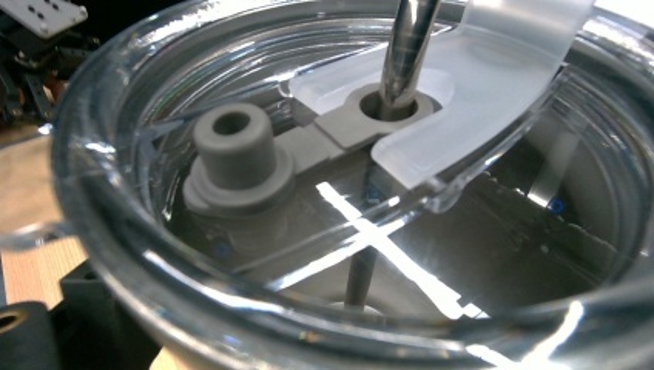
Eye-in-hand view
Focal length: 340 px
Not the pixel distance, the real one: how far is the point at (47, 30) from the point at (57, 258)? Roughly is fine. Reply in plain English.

About 0.20 m.

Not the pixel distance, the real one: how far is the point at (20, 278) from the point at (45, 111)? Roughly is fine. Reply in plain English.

About 0.16 m.

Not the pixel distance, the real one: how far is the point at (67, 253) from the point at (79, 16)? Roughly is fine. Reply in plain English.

About 0.22 m.

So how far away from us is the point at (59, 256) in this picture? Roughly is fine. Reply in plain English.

Roughly 0.29 m from the viewpoint.

